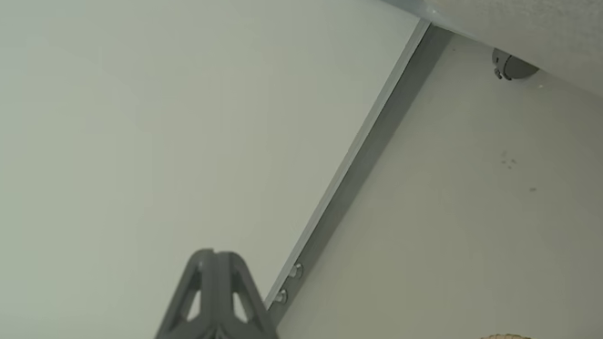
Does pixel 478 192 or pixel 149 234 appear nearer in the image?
pixel 478 192

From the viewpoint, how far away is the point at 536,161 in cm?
62.9

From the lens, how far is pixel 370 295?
32.32 inches

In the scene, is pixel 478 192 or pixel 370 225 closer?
pixel 478 192

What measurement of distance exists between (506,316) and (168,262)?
1.965ft

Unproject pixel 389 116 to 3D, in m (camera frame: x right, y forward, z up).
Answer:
(0.159, 0.914, 0.096)

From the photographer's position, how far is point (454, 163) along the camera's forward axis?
0.750 metres

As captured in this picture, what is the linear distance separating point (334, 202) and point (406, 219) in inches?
9.02

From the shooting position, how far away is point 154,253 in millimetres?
866

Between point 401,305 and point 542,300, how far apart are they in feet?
0.753

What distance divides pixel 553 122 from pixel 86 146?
676mm

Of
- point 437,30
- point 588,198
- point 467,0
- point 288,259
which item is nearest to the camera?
point 467,0

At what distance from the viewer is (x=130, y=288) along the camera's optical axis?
889mm

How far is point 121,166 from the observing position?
762 mm

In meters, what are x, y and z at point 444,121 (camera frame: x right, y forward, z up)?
(0.222, 0.791, 0.072)

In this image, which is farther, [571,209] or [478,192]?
[478,192]

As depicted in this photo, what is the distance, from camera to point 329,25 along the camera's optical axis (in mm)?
760

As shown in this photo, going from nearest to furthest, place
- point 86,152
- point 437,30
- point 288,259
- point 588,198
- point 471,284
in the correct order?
point 588,198
point 471,284
point 86,152
point 437,30
point 288,259

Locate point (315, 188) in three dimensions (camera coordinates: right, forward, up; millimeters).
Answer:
(25, 898, -38)

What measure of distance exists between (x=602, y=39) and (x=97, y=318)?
96.0 centimetres

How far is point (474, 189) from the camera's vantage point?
701mm

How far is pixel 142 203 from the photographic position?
2.650 feet

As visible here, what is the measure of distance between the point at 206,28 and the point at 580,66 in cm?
53.1
